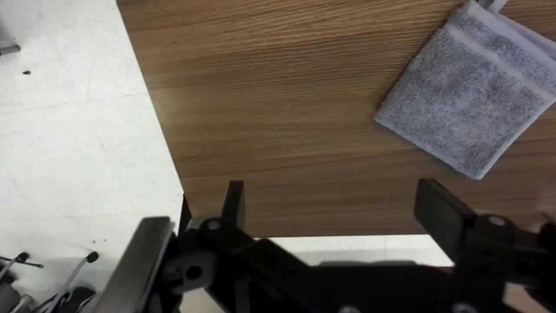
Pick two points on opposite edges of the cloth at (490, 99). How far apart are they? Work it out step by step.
Physical size ≈ 18.1 cm
Opposite edges: (419, 52), (530, 125)
Size in pixels = √((530 - 419)² + (125 - 52)²) = 133 px
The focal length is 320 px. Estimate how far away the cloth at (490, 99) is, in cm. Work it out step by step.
Distance = focal length × physical size / size in pixels = 320 × 18.1 / 133 = 43.5 cm
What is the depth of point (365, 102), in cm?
46.5
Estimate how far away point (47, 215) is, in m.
1.843
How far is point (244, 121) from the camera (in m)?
0.511
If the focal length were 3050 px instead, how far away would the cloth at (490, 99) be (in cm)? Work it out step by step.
Distance = focal length × physical size / size in pixels = 3050 × 18.1 / 133 = 415.1 cm
